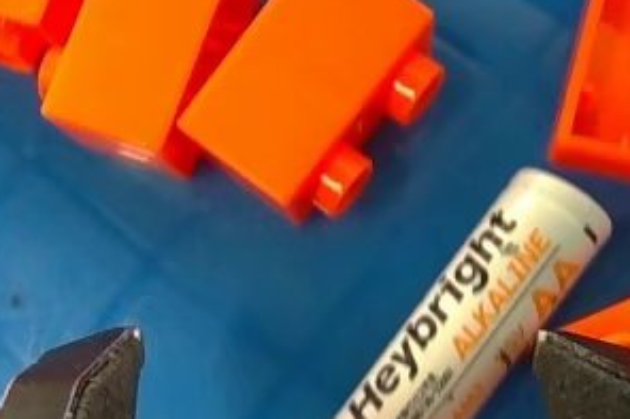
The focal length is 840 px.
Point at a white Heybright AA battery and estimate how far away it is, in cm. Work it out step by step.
Position in the image: (460, 343)
Endpoints: (415, 310), (504, 375)
Apparent size = sqrt((504 - 415)**2 + (375 - 310)**2) = 110 px
Physical size ~ 1.6 cm
Depth = focal length * physical size / apparent size = 840 * 1.6 / 110 = 12.2 cm
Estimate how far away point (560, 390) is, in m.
0.096
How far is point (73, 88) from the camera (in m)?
0.129
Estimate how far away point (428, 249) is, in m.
0.132
